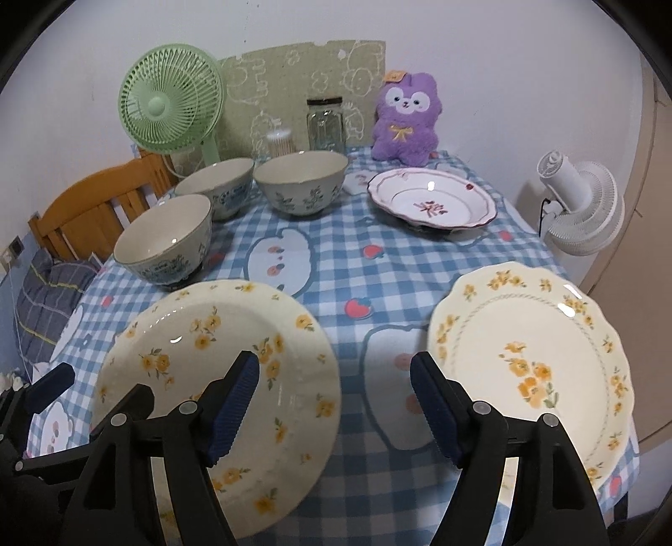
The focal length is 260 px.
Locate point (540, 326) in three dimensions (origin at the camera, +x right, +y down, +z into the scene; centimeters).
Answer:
(18.9, 3.5, 17.9)

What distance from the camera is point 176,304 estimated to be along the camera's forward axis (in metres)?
0.202

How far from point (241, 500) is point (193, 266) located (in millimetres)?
221

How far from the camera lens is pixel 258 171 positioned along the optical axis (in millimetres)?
310

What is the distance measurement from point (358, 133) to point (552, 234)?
0.573 meters

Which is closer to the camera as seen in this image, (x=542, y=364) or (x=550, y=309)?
(x=542, y=364)

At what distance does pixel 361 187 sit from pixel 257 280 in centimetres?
23.2

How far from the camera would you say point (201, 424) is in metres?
0.065

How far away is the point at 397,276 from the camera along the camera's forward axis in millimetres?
245

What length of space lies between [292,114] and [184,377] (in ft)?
1.855

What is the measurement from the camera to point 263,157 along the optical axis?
1.837 feet

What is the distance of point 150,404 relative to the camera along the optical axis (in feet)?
0.356

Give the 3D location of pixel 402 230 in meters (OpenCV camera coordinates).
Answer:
(0.082, -0.070, 0.300)

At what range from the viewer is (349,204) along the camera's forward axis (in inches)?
13.88

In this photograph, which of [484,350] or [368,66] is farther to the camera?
[368,66]

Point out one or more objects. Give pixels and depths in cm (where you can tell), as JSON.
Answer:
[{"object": "purple plush", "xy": [402, 122], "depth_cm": 41.2}, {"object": "green fan", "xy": [167, 109], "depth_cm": 27.2}, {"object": "pink-rimmed plate", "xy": [432, 201], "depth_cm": 34.1}, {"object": "glass jar", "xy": [326, 123]}, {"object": "white fan", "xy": [584, 206]}, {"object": "scalloped cream plate", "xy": [525, 357], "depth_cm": 16.6}]

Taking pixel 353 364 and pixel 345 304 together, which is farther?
pixel 345 304

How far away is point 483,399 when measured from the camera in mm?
148
